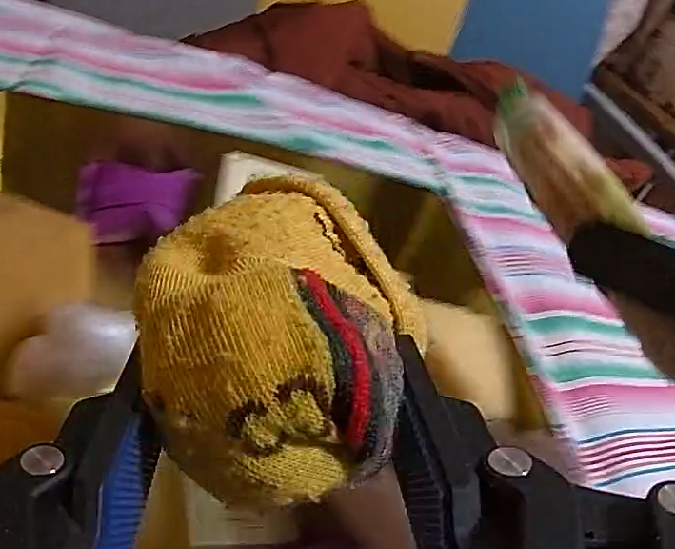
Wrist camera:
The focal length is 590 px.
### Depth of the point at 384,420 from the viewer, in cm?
9

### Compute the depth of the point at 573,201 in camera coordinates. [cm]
16

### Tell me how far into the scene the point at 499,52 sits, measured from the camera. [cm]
109

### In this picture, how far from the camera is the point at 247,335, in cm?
9

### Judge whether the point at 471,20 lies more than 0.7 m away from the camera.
Yes.

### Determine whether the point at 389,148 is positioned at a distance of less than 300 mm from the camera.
No.

